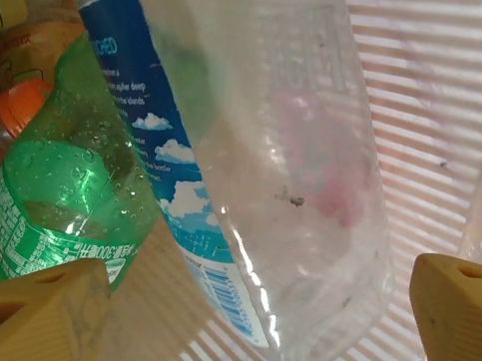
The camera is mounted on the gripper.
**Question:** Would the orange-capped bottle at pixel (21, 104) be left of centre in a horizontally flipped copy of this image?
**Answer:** no

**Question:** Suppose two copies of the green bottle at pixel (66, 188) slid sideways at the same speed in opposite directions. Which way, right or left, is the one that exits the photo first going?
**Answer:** left

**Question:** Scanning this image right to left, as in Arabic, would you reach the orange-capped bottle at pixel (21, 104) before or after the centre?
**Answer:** after

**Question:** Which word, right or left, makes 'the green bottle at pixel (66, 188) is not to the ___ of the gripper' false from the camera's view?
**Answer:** left

